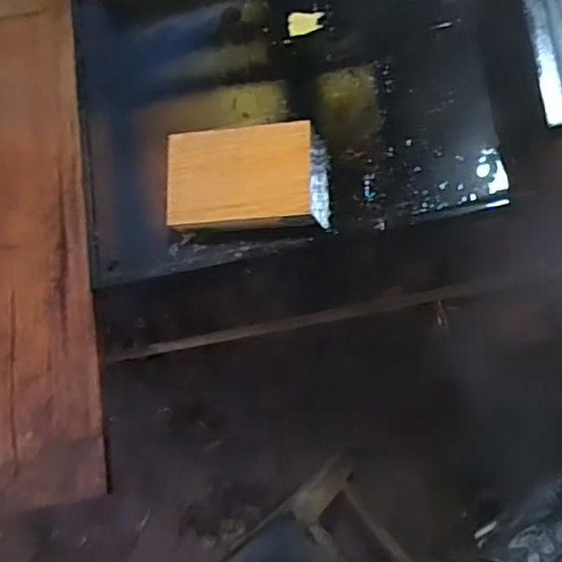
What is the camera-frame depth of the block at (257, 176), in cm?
69.6
